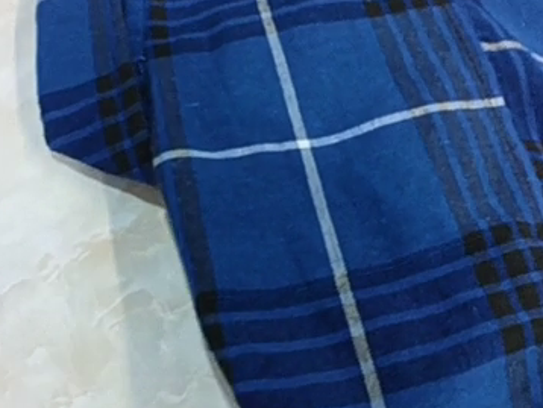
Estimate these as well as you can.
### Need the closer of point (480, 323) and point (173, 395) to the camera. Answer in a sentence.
I'd say point (480, 323).

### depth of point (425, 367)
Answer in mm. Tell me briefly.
Approximately 125mm.

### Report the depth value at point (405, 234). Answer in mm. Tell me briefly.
Depth: 146mm.

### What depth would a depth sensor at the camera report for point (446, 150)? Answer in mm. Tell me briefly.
156mm, roughly.

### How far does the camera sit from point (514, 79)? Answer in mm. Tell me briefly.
Maybe 166mm.

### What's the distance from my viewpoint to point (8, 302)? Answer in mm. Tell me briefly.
Around 163mm.

